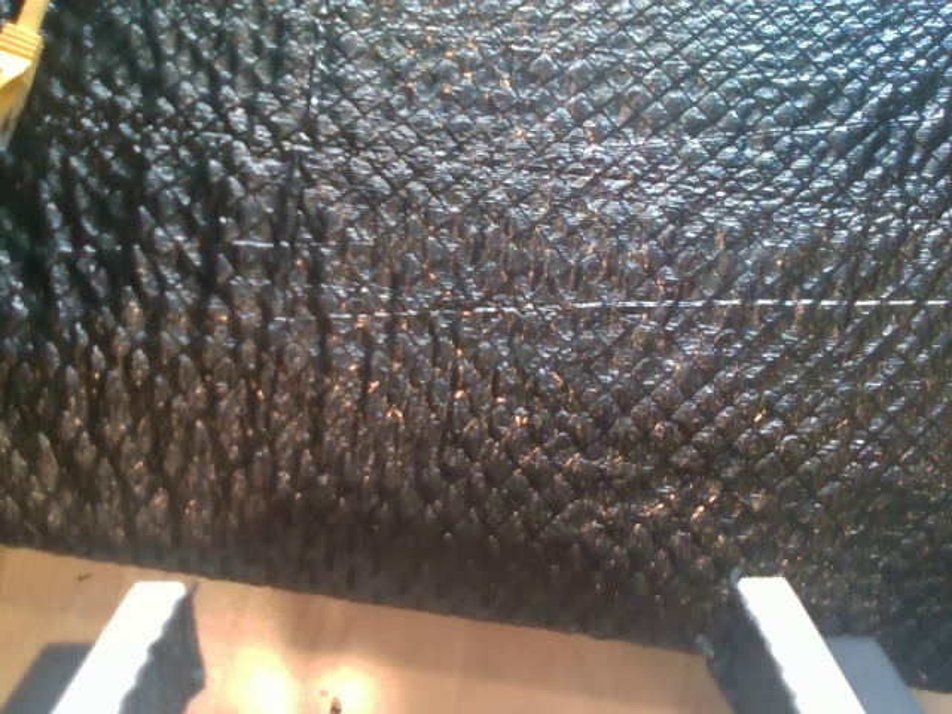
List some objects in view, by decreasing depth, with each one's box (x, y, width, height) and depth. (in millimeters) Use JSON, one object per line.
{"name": "black textured mat", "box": [0, 0, 952, 689], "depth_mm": 270}
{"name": "yellow brush", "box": [0, 0, 51, 150], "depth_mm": 264}

